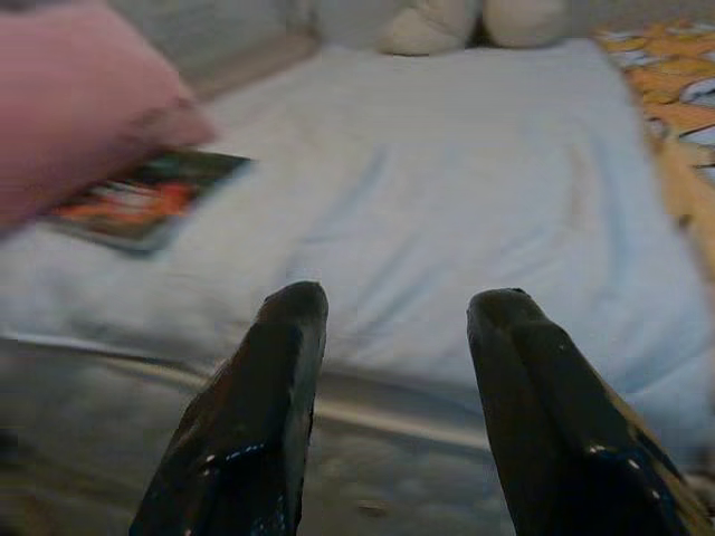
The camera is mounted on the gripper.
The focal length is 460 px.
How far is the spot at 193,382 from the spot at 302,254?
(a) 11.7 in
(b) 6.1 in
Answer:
b
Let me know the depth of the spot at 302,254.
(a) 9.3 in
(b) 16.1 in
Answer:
b
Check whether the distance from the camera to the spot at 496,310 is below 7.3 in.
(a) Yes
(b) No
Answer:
a
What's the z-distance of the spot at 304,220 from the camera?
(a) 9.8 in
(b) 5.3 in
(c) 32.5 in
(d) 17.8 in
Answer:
d
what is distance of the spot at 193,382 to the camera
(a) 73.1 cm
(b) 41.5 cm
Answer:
b
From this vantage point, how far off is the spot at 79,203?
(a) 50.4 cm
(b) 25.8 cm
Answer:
a
